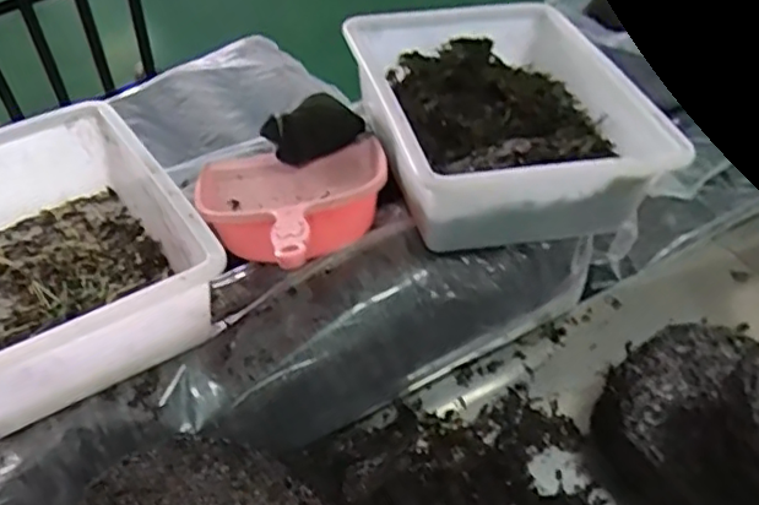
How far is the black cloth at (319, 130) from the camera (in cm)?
85.2
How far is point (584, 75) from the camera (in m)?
0.752
